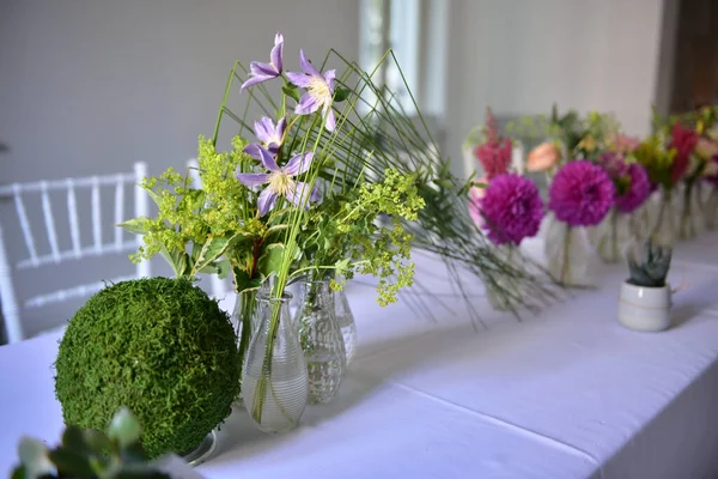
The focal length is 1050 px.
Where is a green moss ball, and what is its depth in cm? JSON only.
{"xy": [148, 362], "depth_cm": 102.9}
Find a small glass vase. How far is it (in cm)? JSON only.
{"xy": [274, 369], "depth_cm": 113.6}
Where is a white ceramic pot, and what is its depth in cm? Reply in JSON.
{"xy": [645, 307], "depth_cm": 151.6}
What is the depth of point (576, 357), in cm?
141.4
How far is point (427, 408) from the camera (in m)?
1.239
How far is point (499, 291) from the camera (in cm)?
160.5
